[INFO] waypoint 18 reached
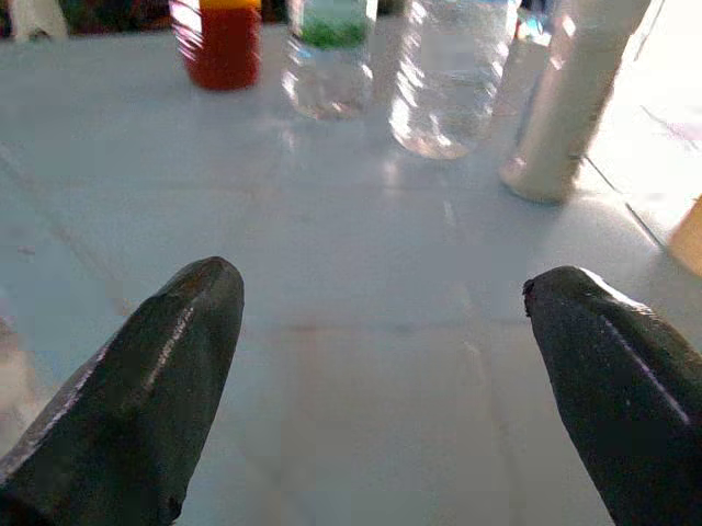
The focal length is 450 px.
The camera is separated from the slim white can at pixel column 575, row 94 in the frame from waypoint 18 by 209 mm.
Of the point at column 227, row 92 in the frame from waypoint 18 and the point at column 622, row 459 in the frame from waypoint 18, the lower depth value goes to the point at column 622, row 459 in the frame from waypoint 18.
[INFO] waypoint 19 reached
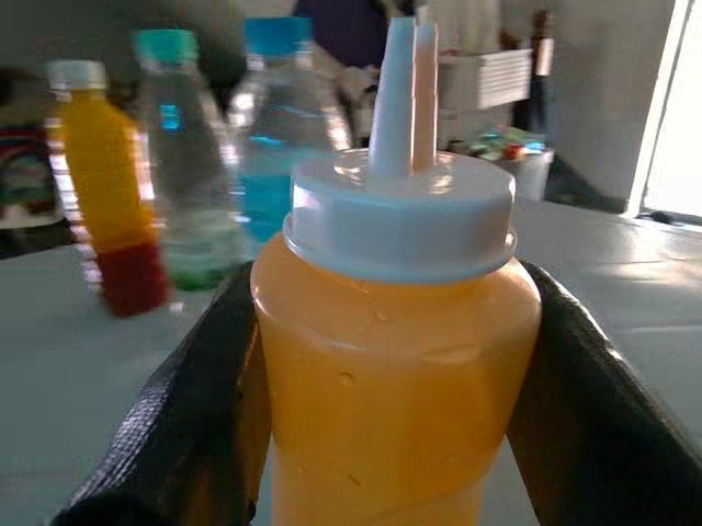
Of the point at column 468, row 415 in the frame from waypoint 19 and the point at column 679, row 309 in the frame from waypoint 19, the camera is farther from the point at column 679, row 309 in the frame from waypoint 19.
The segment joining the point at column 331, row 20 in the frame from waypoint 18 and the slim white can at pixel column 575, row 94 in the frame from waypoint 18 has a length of 159 mm.
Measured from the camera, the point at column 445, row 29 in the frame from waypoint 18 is 237 mm away.
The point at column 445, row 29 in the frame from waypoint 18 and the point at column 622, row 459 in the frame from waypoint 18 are 227 mm apart.
